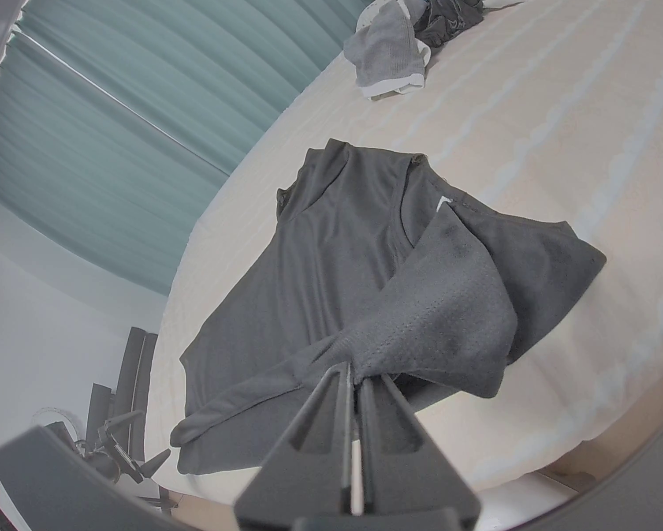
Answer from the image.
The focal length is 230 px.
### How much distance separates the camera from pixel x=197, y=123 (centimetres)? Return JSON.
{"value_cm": 124.5}

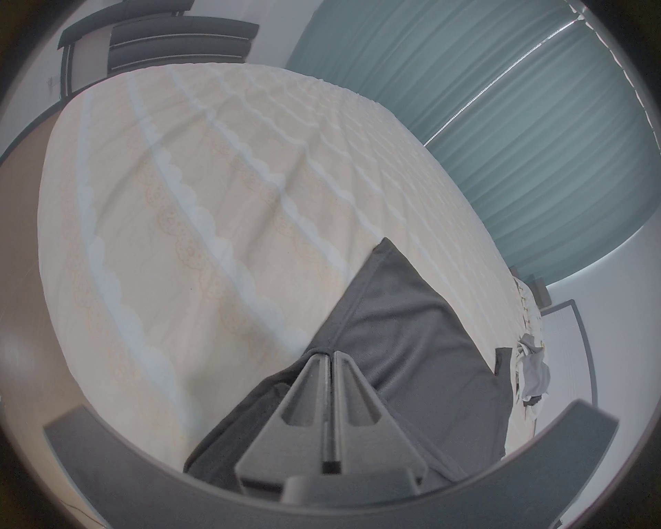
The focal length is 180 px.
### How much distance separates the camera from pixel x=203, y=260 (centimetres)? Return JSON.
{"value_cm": 10.4}

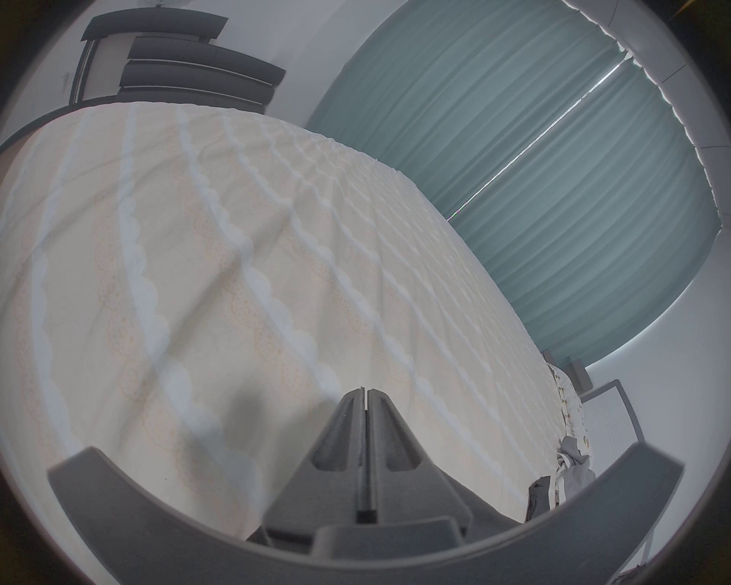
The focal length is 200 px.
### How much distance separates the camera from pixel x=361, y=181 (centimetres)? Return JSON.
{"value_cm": 44.0}

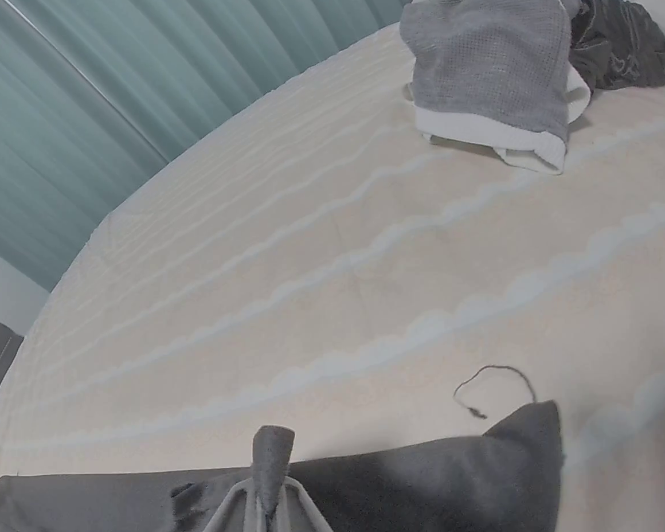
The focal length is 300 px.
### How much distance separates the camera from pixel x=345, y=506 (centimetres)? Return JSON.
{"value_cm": 9.4}

